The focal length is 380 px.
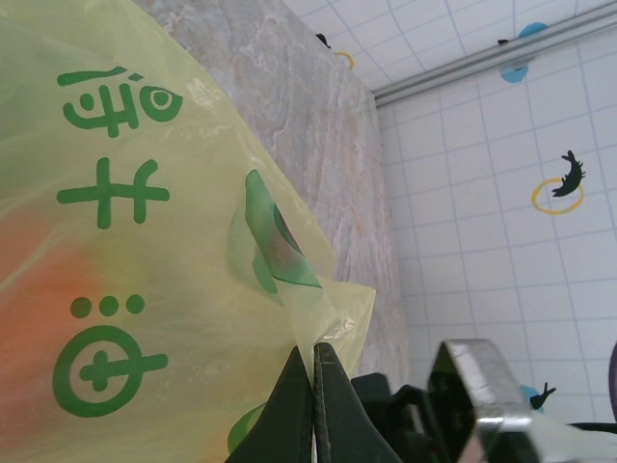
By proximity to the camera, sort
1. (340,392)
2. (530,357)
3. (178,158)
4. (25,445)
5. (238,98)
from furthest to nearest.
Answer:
(530,357)
(238,98)
(178,158)
(25,445)
(340,392)

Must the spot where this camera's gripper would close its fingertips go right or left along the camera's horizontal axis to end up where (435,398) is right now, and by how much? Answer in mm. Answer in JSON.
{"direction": "right", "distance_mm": 64}

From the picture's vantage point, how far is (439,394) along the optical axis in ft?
0.613

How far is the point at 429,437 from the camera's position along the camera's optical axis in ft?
0.608

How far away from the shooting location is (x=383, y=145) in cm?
85.0

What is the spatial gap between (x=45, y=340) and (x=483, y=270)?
28.34 inches

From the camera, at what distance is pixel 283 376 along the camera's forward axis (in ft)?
0.246

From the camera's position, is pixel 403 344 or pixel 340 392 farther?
pixel 403 344

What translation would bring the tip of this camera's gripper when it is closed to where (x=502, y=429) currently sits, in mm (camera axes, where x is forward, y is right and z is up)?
(47, 73, -42)

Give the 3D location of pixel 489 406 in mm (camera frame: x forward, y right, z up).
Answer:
(147, 72, -68)

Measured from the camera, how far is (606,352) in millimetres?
624

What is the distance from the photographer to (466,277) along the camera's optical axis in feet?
2.432

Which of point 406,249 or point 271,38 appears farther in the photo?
point 406,249

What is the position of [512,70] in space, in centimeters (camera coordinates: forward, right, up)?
(72.5, 39.8, 31.4)

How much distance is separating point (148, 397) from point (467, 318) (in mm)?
671

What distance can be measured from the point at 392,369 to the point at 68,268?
1.856 feet

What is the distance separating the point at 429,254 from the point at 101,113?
0.690m

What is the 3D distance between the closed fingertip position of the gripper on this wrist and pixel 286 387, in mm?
25

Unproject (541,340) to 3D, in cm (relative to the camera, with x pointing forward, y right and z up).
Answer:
(67.1, 42.0, -19.3)

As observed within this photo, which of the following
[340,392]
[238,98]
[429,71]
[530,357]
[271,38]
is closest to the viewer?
[340,392]

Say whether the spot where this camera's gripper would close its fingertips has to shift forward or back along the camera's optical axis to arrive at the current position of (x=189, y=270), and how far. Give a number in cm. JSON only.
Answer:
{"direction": "forward", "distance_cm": 11.9}

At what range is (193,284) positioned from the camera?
0.707 feet

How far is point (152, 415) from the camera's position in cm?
19.7

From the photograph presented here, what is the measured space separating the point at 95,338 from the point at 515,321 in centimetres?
71.2

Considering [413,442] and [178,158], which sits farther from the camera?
[178,158]

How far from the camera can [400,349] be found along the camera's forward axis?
0.686m
